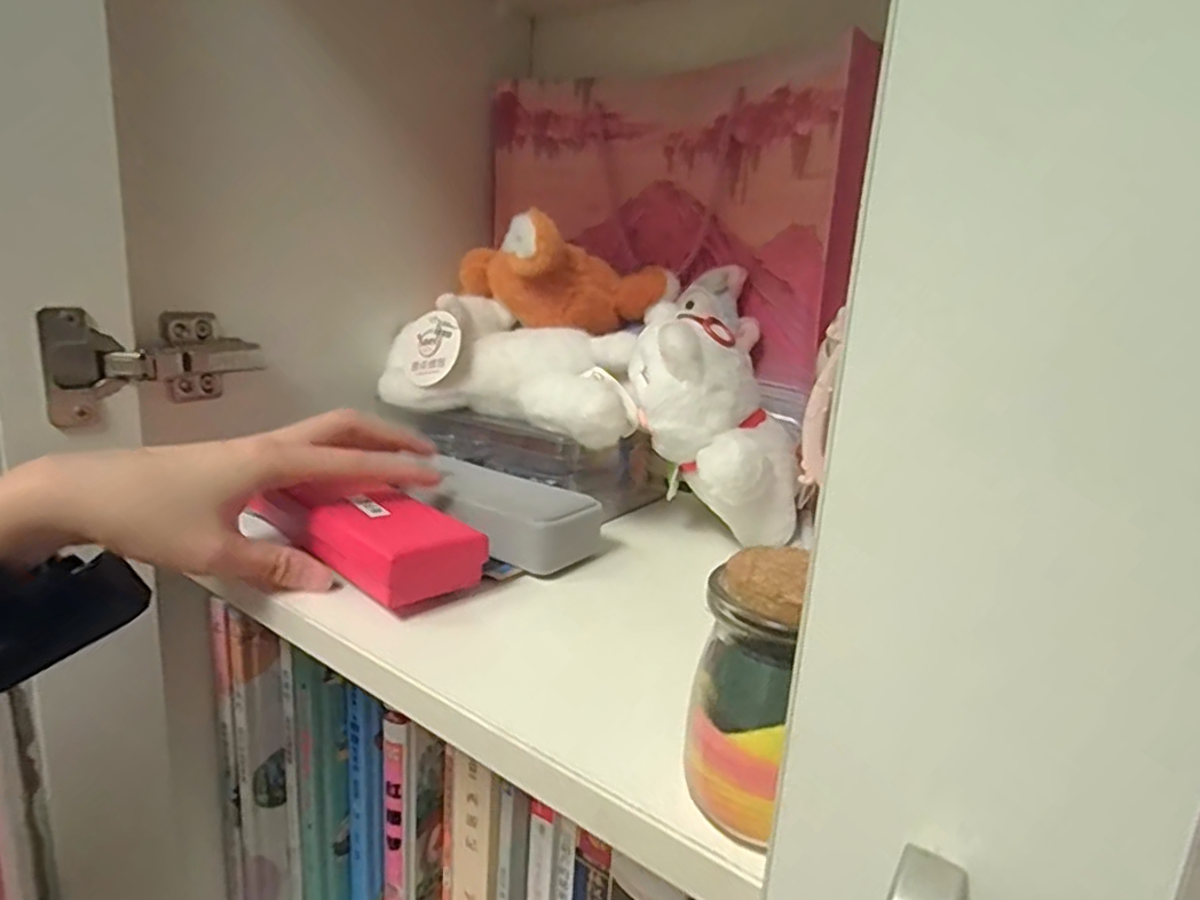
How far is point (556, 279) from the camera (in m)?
0.431
